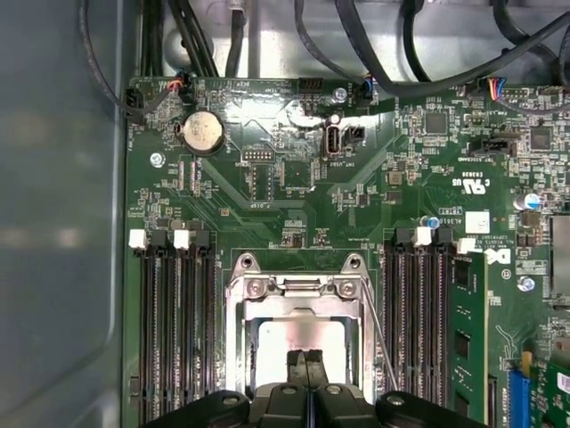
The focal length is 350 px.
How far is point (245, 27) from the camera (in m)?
0.200
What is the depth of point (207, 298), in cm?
17.8
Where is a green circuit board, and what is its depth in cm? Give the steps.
Location: (281, 195)
Edge pixels: (126, 252), (550, 252)
Size in pixels = 550 − 126 = 424 px
True size ≈ 22.4 cm
Distance = focal length × true size / size in pixels = 350 × 22.4 / 424 = 18.5 cm
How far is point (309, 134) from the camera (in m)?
0.185
